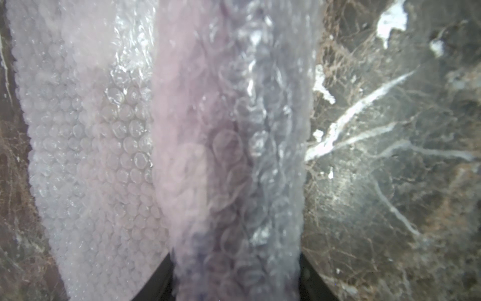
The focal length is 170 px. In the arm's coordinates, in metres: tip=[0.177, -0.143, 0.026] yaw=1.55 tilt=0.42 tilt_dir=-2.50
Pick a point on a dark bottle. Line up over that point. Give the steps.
Dark bottle: at (206, 260)
Where the gripper would land: (242, 226)
Error right in the image ~ -0.001 m
Error up in the image ~ 0.020 m, ignoring height (the point only appears below the landing spot because of the viewpoint)
Image right, in the arm's axes = (cos(yaw), sin(yaw)) = (cos(1.55), sin(1.55)) = (0.021, 1.000)
Image up, in the arm's axes = (-sin(yaw), cos(yaw)) = (-1.000, 0.021)
Move = error right * image right + error up * image up = -0.001 * (0.021, 1.000) + 0.020 * (-1.000, 0.021) = (-0.020, -0.001) m
Goal = tip + move = (0.177, -0.143) + (-0.020, -0.001) = (0.157, -0.144) m
Length of the move = sqrt((-0.020)**2 + (-0.001)**2) = 0.02002 m
Lined up to begin with (within 0.02 m)? 0.02002 >= 0.02, so no
